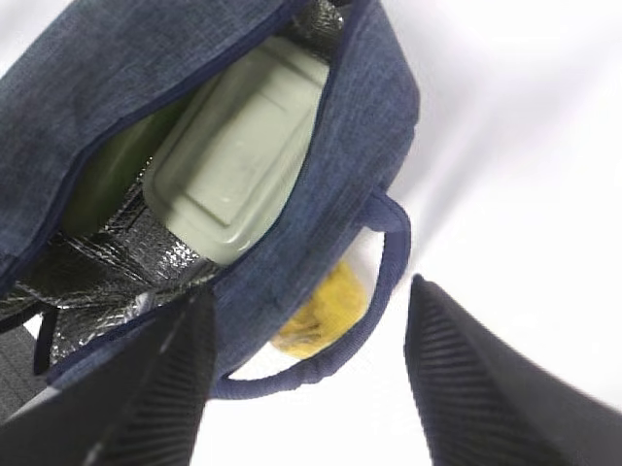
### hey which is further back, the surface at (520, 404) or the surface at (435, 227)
surface at (435, 227)

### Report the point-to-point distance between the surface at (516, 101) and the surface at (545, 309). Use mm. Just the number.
145

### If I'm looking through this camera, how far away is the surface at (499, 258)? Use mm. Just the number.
334

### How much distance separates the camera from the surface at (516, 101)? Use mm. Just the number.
337

